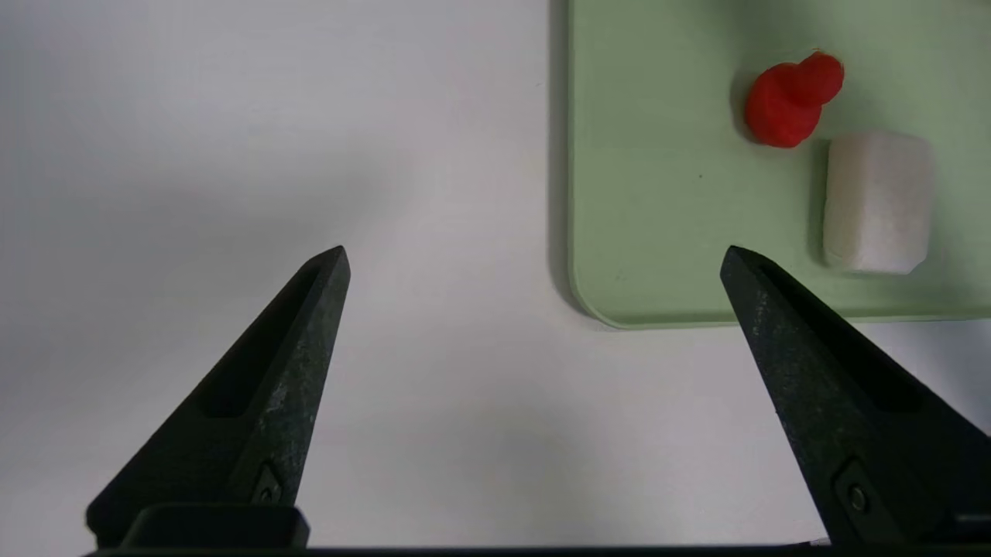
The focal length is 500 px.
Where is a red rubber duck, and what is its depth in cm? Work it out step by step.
Pixel: (796, 87)
Edges: (759, 75), (820, 114)
Span in pixels = √((820 − 759)² + (114 − 75)²) = 72 px
Physical span ≈ 4.1 cm
Distance from the camera = focal length × physical span / span in pixels = 500 × 4.1 / 72 = 28.5 cm
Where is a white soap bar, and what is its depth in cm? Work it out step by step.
Pixel: (879, 179)
Edges: (874, 272), (884, 131)
Span in pixels = √((884 − 874)² + (272 − 131)²) = 141 px
Physical span ≈ 8.4 cm
Distance from the camera = focal length × physical span / span in pixels = 500 × 8.4 / 141 = 29.8 cm
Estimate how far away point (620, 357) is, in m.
0.280
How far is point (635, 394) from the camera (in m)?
0.282
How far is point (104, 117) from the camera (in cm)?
21.3
